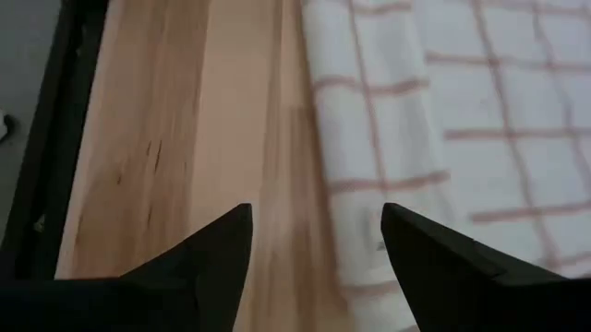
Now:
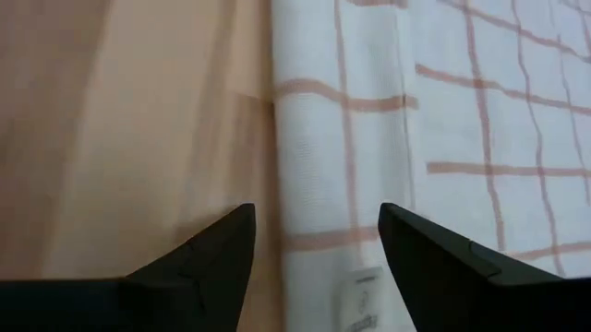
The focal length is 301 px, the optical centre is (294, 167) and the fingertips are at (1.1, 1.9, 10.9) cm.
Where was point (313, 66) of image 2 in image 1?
[337, 66]
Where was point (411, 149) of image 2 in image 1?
[426, 122]
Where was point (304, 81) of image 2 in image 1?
[330, 78]
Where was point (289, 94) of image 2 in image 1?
[321, 89]
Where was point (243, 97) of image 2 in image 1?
[293, 109]
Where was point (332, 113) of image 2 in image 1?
[356, 100]
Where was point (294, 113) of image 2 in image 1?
[325, 103]
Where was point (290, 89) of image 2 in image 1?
[321, 86]
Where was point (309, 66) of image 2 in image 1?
[334, 66]
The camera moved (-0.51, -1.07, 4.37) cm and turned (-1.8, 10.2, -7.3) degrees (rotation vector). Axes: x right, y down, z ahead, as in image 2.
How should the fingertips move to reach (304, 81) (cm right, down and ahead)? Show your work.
Match in image 1: (330, 78)
Lens distortion: too large to triangulate
Depth ≈ 12.3 cm
Right of the camera = (x - centre x) * depth / focal length = (304 - 294) * 12.3 / 301 = 0.4 cm
Down from the camera = (y - centre y) * depth / focal length = (81 - 167) * 12.3 / 301 = -3.5 cm
Offset = (right, down, depth) - fingertips = (0.4, -3.5, 12.3) - (1.1, 1.9, 10.9) = (-0.7, -5.4, 1.4) cm
If I closed now, would that point be between the fingertips? no
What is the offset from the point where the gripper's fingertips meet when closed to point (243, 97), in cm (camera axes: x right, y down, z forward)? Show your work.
Match in image 1: (293, 109)
Lens distortion: small
Corrected for the turn = (293, 109) rotated by (1.8, -10.2, 7.3) degrees = (247, 95)
Shift in x = 247 - 243 = 4 px, too small to triangulate
Depth ≈ 12.0 cm
Right of the camera = (x - centre x) * depth / focal length = (243 - 294) * 12.0 / 301 = -2.0 cm
Down from the camera = (y - centre y) * depth / focal length = (97 - 167) * 12.0 / 301 = -2.8 cm
Offset = (right, down, depth) - fingertips = (-2.0, -2.8, 12.0) - (1.1, 1.9, 10.9) = (-3.1, -4.7, 1.1) cm
If I closed now, would that point be between the fingertips? no
